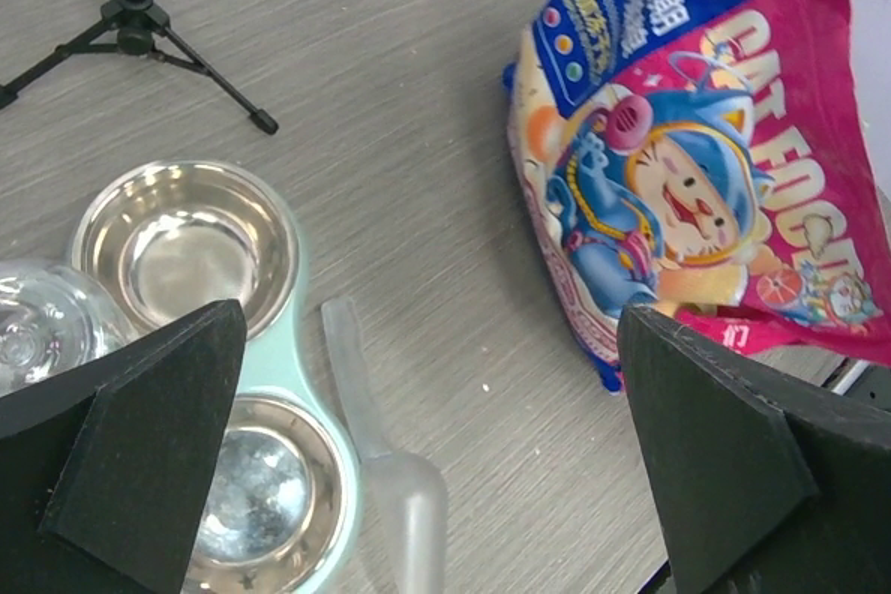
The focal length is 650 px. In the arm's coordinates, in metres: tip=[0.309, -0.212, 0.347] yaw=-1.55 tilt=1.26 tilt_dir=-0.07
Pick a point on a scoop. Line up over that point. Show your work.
Scoop: at (402, 477)
Where the gripper would land: (298, 426)
Error right in the picture ~ 0.069 m
Error up in the picture ~ -0.028 m
Picture right, in the arm's axes = (cos(yaw), sin(yaw)) = (cos(-1.55), sin(-1.55)) = (0.021, -1.000)
Picture up, in the arm's axes = (-sin(yaw), cos(yaw)) = (1.000, 0.021)
Move = error right * picture right + error up * picture up = 0.069 * (0.021, -1.000) + (-0.028) * (1.000, 0.021) = (-0.027, -0.070) m
Goal = tip + move = (0.309, -0.212) + (-0.027, -0.070) = (0.282, -0.282) m
Distance to move = sqrt((-0.027)**2 + (-0.070)**2) = 0.075 m
Already lined up (within 0.02 m)? 0.075 >= 0.02, so no
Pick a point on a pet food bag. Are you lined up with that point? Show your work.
Pet food bag: at (686, 128)
Where the gripper would land: (298, 426)
Error right in the picture ~ 0.180 m
Error up in the picture ~ 0.149 m
Picture right, in the arm's axes = (cos(yaw), sin(yaw)) = (cos(-1.55), sin(-1.55)) = (0.021, -1.000)
Picture up, in the arm's axes = (-sin(yaw), cos(yaw)) = (1.000, 0.021)
Move = error right * picture right + error up * picture up = 0.180 * (0.021, -1.000) + 0.149 * (1.000, 0.021) = (0.153, -0.177) m
Goal = tip + move = (0.309, -0.212) + (0.153, -0.177) = (0.462, -0.389) m
Distance to move = sqrt(0.153**2 + (-0.177)**2) = 0.234 m
Lined up (within 0.02 m)? 0.234 >= 0.02, so no
